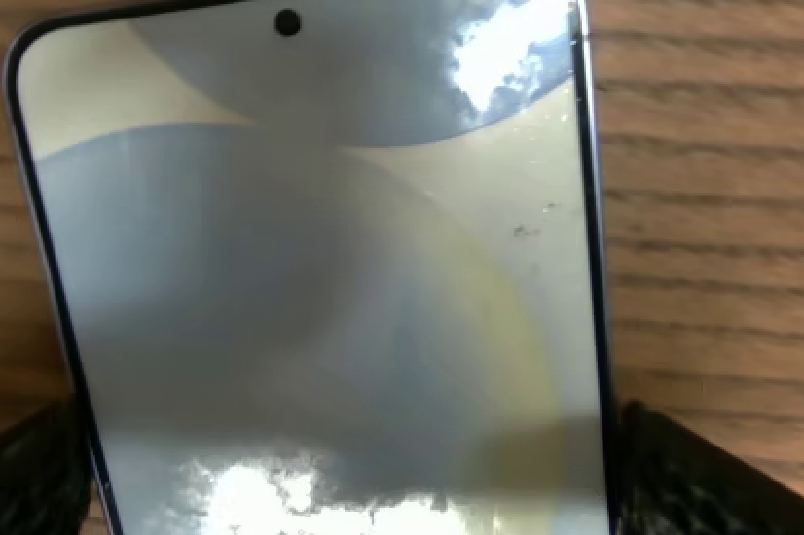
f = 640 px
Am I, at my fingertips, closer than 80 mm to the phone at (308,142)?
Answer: Yes
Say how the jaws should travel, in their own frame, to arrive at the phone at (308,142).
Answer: Left 6 mm; up 42 mm; forward 13 mm
